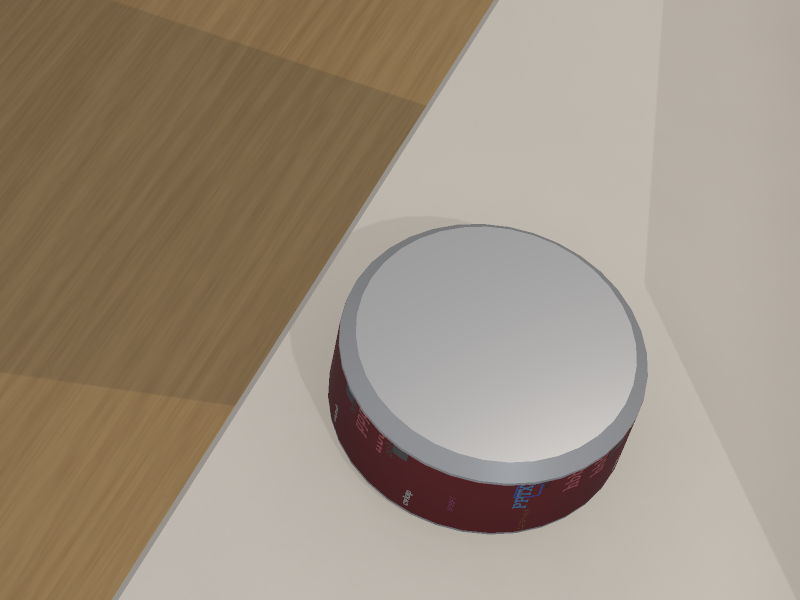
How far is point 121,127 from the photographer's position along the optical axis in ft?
5.574

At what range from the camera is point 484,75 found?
26.45 inches

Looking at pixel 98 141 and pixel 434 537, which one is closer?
pixel 434 537

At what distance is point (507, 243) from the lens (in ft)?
1.931

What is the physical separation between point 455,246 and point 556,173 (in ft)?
0.257

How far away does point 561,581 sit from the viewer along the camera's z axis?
56.9 centimetres

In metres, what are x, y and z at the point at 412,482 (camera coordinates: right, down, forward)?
(0.003, 0.048, 0.558)

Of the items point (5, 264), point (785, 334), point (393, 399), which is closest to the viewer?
point (393, 399)

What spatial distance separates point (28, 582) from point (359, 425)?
3.083 ft

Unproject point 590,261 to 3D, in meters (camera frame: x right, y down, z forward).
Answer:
(0.057, -0.012, 0.634)

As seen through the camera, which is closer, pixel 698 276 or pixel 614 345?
pixel 614 345

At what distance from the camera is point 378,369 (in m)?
0.558

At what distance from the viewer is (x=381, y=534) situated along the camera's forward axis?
56.9 centimetres

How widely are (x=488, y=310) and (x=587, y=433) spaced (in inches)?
1.78

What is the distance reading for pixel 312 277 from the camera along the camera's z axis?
1.638 m

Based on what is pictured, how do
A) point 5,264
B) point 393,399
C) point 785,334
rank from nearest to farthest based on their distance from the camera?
point 393,399, point 785,334, point 5,264

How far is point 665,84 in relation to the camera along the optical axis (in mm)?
680

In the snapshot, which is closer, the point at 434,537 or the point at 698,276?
the point at 434,537

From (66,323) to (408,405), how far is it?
106.0 cm

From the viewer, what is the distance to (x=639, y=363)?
57.2 centimetres

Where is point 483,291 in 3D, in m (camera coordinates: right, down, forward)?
(0.023, -0.002, 0.578)

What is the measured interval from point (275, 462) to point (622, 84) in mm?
185

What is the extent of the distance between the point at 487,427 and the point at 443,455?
15 millimetres
